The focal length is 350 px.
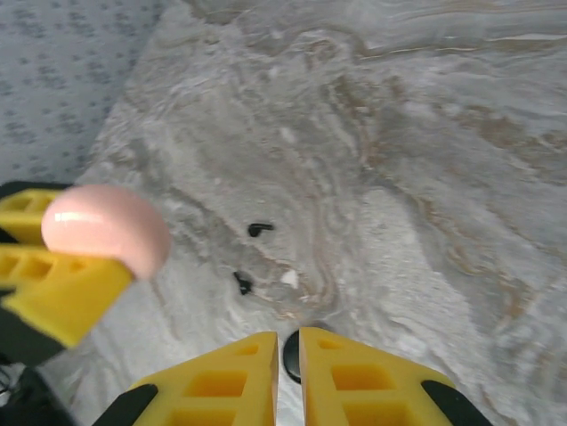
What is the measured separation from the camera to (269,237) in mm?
397

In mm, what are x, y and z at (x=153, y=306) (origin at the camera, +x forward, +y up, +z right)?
(454, -122, -170)

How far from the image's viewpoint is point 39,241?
0.155 m

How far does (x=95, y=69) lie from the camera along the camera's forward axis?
26.77 inches

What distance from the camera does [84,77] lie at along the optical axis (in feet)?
2.190

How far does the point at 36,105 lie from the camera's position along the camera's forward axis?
624mm

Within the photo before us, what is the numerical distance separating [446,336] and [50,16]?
768 millimetres

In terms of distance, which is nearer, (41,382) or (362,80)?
(362,80)

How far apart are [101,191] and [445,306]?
0.888ft

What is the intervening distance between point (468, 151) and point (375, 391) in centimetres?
30.9

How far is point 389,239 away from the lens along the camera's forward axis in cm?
32.8

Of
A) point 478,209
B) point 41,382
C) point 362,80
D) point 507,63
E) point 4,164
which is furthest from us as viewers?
point 4,164

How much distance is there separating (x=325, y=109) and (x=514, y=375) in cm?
31.6

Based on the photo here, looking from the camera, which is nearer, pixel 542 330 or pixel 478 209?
pixel 542 330

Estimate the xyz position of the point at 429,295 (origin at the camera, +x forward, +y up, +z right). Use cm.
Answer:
(29.6, -7.0, 12.5)

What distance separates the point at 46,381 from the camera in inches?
20.09

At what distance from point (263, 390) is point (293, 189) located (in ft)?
1.131

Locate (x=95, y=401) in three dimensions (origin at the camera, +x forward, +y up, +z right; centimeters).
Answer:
(45.4, -24.8, -24.7)

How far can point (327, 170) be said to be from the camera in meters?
0.387

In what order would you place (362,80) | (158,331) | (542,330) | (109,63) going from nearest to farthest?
(542,330)
(362,80)
(158,331)
(109,63)

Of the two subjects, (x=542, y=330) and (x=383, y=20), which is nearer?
(x=542, y=330)

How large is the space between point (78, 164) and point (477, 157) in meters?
0.715

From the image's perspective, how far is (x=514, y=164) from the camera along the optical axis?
0.293 metres
